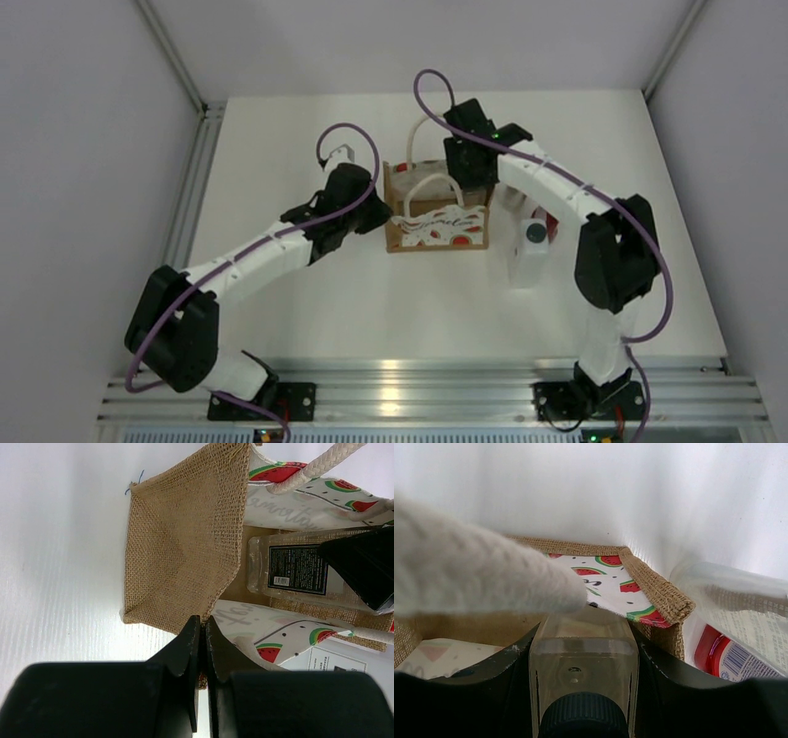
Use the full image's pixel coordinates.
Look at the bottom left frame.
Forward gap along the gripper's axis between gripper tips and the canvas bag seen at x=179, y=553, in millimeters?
69
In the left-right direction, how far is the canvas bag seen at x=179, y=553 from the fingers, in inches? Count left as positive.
0.7
